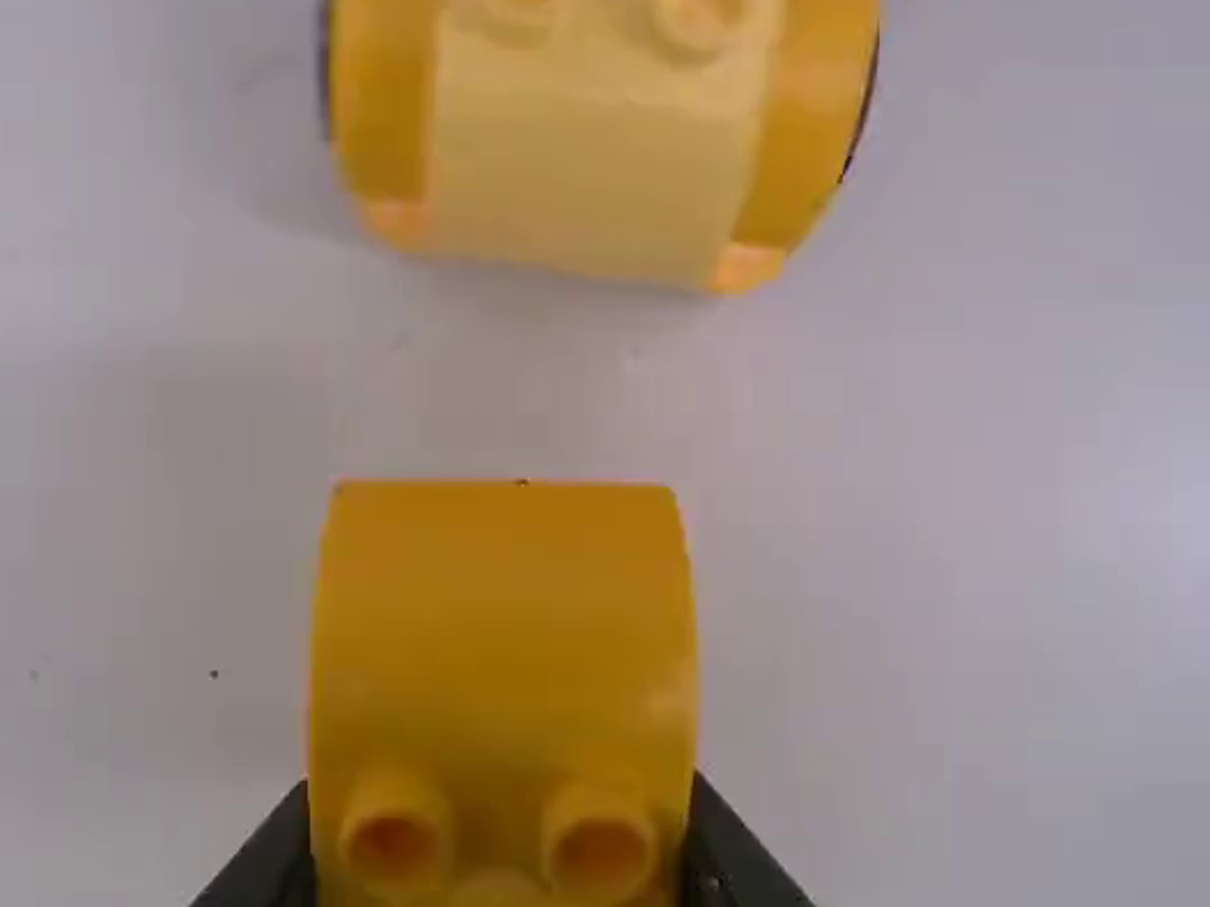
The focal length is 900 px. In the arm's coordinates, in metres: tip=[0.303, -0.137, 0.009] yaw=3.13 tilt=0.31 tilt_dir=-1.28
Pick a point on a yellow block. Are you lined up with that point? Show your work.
Yellow block: at (501, 646)
Spot straight below the gripper: (499, 820)
Gap right in the picture ≈ 0.003 m
Gap up in the picture ≈ 0.026 m
Picture right, in the arm's axes = (cos(yaw), sin(yaw)) = (cos(3.13), sin(3.13)) = (-1.000, 0.012)
Picture up, in the arm's axes = (-sin(yaw), cos(yaw)) = (-0.012, -1.000)
Move = gap right × picture right + gap up × picture up = 0.003 × (-1.000, 0.012) + 0.026 × (-0.012, -1.000) = (-0.003, -0.026) m
New position = tip + move = (0.303, -0.137) + (-0.003, -0.026) = (0.300, -0.163) m
Distance to move = √((-0.003)² + (-0.026)²) = 0.026 m
Lined up (within 0.02 m)? 0.026 ≥ 0.02, so no
